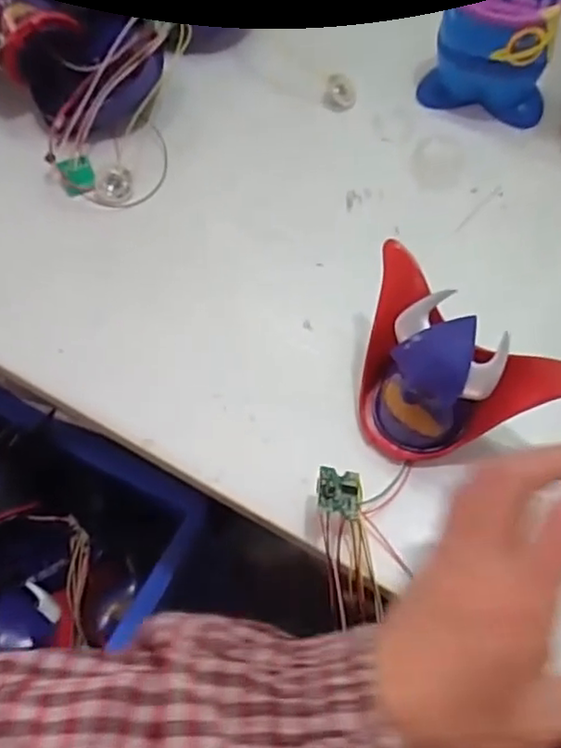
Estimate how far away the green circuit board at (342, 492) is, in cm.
33.8
